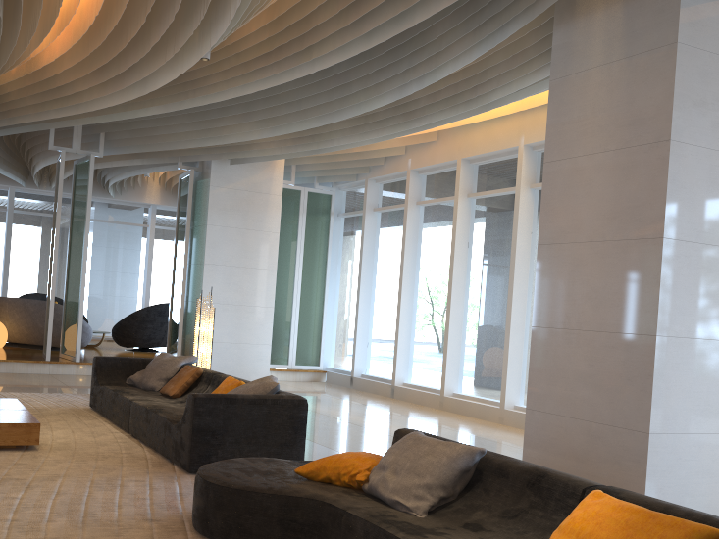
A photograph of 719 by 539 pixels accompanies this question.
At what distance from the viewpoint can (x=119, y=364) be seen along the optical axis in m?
9.45

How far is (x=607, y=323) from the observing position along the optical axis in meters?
5.86

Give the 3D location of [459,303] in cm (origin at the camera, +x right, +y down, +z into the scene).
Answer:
(139, 47, 1207)

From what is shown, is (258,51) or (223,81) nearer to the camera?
(258,51)

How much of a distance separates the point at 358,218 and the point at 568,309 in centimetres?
919

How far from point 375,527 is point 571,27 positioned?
14.0 ft

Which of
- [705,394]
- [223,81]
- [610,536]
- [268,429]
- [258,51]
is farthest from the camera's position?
[223,81]

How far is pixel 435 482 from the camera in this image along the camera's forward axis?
4159mm

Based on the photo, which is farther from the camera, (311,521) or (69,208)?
(69,208)

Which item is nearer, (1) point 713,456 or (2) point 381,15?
(1) point 713,456

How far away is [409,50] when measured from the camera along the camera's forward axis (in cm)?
834

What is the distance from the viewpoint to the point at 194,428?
20.3 ft

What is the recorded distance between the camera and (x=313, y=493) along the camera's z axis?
14.3 ft

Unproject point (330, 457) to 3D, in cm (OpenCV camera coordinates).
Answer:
(-16, 103, 475)

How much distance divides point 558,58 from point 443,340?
253 inches

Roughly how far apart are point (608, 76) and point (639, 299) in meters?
1.61

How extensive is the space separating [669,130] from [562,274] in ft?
4.27

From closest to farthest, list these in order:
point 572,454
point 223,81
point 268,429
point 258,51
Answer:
point 572,454
point 268,429
point 258,51
point 223,81

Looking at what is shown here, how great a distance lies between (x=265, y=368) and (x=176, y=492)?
8.89 meters

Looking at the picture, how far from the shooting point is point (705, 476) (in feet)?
18.6

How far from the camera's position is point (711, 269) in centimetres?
570

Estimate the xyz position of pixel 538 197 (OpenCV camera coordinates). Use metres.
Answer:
(2.23, -0.90, 10.88)

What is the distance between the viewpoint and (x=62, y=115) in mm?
11375
